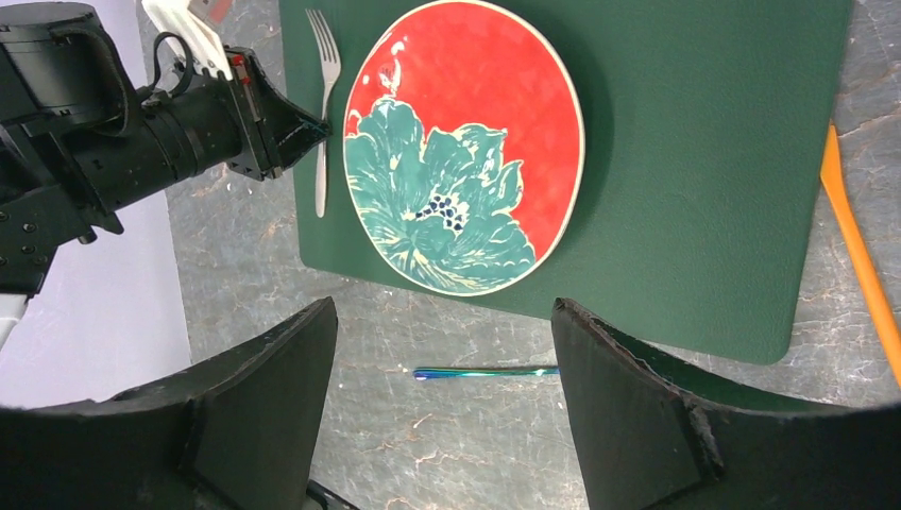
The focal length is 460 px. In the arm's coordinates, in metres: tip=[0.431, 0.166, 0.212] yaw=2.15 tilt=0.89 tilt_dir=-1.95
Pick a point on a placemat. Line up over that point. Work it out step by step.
Placemat: at (704, 77)
Spot straight below the gripper: (618, 234)
Error right in the image ≈ 0.043 m
Error up in the image ≈ 0.097 m
Image right, in the arm's axes = (cos(yaw), sin(yaw)) = (cos(2.15), sin(2.15)) = (-0.547, 0.837)
Image up, in the arm's axes = (-sin(yaw), cos(yaw)) = (-0.837, -0.547)
Move = error right × image right + error up × image up = 0.043 × (-0.547, 0.837) + 0.097 × (-0.837, -0.547) = (-0.105, -0.017) m
Goal = tip + move = (0.431, 0.166) + (-0.105, -0.017) = (0.326, 0.149) m
Distance to move = √((-0.105)² + (-0.017)²) = 0.106 m
Lined up to begin with (within 0.02 m)? 0.106 ≥ 0.02, so no
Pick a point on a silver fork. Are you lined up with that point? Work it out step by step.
Silver fork: at (326, 45)
Spot straight below the gripper: (618, 234)
Error right in the image ≈ -0.280 m
Error up in the image ≈ 0.159 m
Image right, in the arm's axes = (cos(yaw), sin(yaw)) = (cos(2.15), sin(2.15)) = (-0.547, 0.837)
Image up, in the arm's axes = (-sin(yaw), cos(yaw)) = (-0.837, -0.547)
Move = error right × image right + error up × image up = -0.280 × (-0.547, 0.837) + 0.159 × (-0.837, -0.547) = (0.020, -0.321) m
Goal = tip + move = (0.431, 0.166) + (0.020, -0.321) = (0.451, -0.155) m
Distance to move = √(0.020² + (-0.321)²) = 0.322 m
Lined up (within 0.02 m)? 0.322 ≥ 0.02, so no
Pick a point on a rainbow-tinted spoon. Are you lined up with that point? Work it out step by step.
Rainbow-tinted spoon: at (426, 372)
Spot straight below the gripper: (618, 234)
Error right in the image ≈ -0.170 m
Error up in the image ≈ -0.149 m
Image right, in the arm's axes = (cos(yaw), sin(yaw)) = (cos(2.15), sin(2.15)) = (-0.547, 0.837)
Image up, in the arm's axes = (-sin(yaw), cos(yaw)) = (-0.837, -0.547)
Move = error right × image right + error up × image up = -0.170 × (-0.547, 0.837) + (-0.149) × (-0.837, -0.547) = (0.218, -0.061) m
Goal = tip + move = (0.431, 0.166) + (0.218, -0.061) = (0.649, 0.105) m
Distance to move = √(0.218² + (-0.061)²) = 0.226 m
Lined up (within 0.02 m)? 0.226 ≥ 0.02, so no
